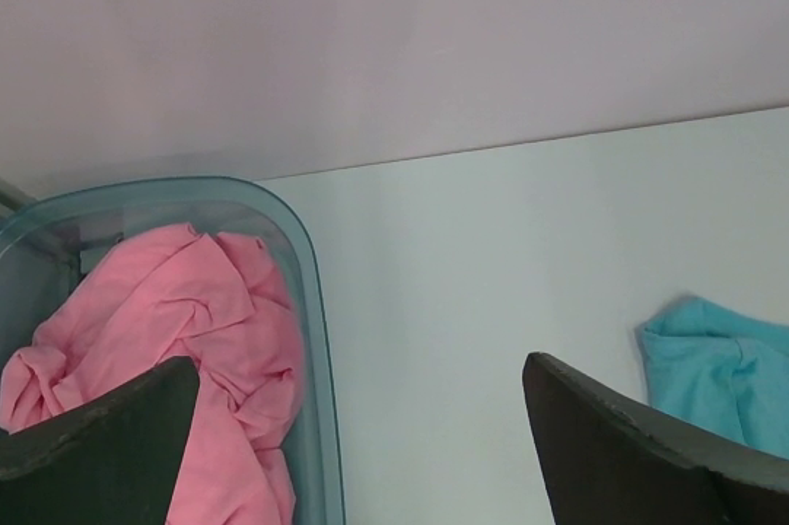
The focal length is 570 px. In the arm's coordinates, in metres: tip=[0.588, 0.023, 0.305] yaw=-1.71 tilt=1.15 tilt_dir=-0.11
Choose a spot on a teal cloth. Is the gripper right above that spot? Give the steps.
Teal cloth: pixel (724, 369)
Going straight down, the gripper lands at: (391, 426)
Offset right in the picture: about 0.239 m
Offset up in the picture: about 0.034 m
Picture right, in the arm's axes = (cos(yaw), sin(yaw)) = (cos(-1.71), sin(-1.71)) = (-0.139, -0.990)
Picture up, in the arm's axes = (-sin(yaw), cos(yaw)) = (0.990, -0.139)
Move = offset right * picture right + offset up * picture up = 0.239 * (-0.139, -0.990) + 0.034 * (0.990, -0.139) = (0.000, -0.241) m
New position = tip + move = (0.588, 0.023) + (0.000, -0.241) = (0.588, -0.218) m
Distance to move = sqrt(0.000^2 + (-0.241)^2) = 0.241 m
Lined up (within 0.02 m)? 0.241 >= 0.02, so no
